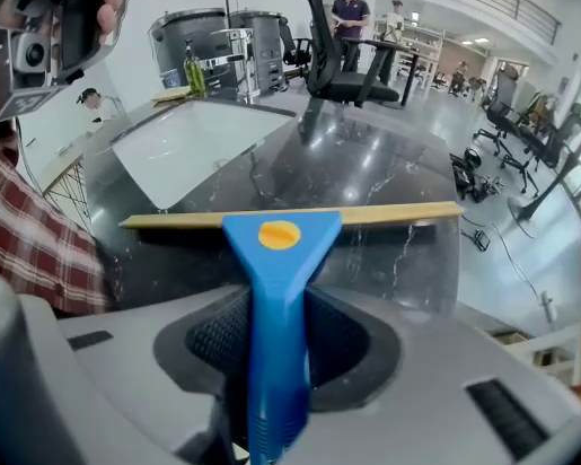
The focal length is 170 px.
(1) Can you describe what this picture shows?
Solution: A gripper holds a blue squeegee over a dark marble-patterned table in a bright workspace with office chairs and several people around.
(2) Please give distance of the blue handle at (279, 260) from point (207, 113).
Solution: About 41.2 cm
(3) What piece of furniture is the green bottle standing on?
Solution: The green bottle is standing on the dark, marble-patterned table.
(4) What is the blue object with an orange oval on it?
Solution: It is a squeegee with a long yellowish blade.
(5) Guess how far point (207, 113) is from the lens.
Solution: About 31.8 cm
